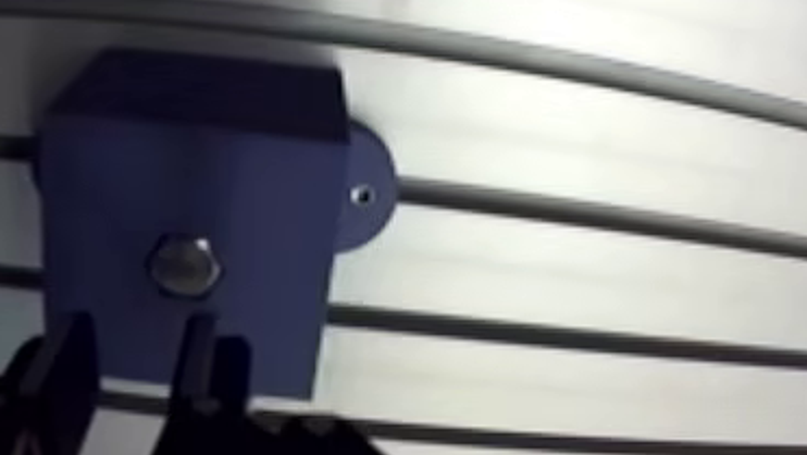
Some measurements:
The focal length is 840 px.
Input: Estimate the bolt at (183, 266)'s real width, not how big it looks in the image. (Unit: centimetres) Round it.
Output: 2
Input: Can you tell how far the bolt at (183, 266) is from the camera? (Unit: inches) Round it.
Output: 8
